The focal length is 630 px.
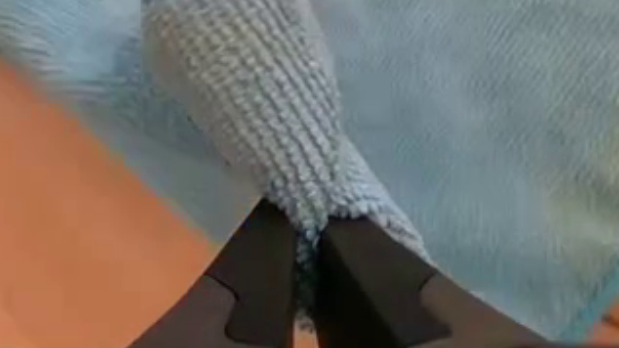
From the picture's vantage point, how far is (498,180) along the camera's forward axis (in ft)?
0.592

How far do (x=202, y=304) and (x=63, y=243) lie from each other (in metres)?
0.188

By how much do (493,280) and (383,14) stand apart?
3.34 inches

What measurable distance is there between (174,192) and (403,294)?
6.13 inches

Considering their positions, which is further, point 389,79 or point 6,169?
point 6,169

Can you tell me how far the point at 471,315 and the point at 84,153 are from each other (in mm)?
200

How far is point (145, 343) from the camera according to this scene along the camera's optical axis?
0.200 ft

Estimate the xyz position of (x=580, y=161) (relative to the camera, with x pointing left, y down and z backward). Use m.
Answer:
(-0.070, -0.004, -0.173)

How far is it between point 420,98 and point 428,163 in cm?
1.9

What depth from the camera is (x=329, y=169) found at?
3.91 inches

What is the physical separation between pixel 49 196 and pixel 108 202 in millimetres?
30

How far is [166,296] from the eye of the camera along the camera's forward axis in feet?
0.710

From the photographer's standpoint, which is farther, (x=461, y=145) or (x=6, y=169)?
(x=6, y=169)

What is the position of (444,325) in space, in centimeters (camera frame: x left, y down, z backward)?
(-1.3, 1.5, -6.6)

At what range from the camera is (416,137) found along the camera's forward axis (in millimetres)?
190

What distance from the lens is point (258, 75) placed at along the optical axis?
0.100 m

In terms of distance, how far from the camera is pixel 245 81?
0.328 ft

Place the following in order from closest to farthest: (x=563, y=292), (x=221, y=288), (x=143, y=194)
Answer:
1. (x=221, y=288)
2. (x=563, y=292)
3. (x=143, y=194)

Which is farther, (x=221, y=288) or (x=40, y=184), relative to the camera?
(x=40, y=184)

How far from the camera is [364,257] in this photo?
8.2 cm

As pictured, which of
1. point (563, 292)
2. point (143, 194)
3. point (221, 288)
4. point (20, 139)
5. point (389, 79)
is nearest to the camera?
point (221, 288)

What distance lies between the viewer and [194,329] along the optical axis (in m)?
0.063

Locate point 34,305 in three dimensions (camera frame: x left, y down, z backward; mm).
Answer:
(106, 51, -238)
